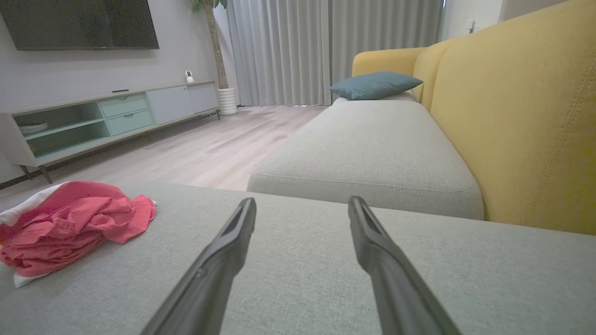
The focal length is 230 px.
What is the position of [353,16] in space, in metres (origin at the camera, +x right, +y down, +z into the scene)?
(0.735, -2.270, 3.012)

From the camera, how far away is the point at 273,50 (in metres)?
3.52

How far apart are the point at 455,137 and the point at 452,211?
41.3cm

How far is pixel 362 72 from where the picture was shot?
2527 mm

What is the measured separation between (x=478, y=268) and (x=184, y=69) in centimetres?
343.3

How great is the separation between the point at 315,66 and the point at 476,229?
3.63 m

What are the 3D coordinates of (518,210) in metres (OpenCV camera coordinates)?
(0.398, 0.043, 0.401)

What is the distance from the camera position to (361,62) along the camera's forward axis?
2498 millimetres

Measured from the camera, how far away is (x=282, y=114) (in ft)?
10.31

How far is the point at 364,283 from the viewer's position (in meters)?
0.22

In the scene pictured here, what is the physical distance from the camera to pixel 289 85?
3.67 m

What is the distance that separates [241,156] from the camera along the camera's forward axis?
1.72 m

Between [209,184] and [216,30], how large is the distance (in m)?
2.80

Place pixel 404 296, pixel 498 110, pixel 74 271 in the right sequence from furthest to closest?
pixel 498 110 > pixel 74 271 > pixel 404 296

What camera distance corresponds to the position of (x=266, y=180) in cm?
58.6

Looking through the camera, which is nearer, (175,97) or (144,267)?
(144,267)

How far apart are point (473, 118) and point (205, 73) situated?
3.40 meters

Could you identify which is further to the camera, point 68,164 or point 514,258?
point 68,164

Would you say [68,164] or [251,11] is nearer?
[68,164]

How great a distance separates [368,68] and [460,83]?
1.93m

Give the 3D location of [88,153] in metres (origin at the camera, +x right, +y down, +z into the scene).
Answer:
(-1.994, -0.314, 2.126)

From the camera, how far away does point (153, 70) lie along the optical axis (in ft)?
8.07

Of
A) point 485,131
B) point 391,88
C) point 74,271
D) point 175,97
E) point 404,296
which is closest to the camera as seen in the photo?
point 404,296
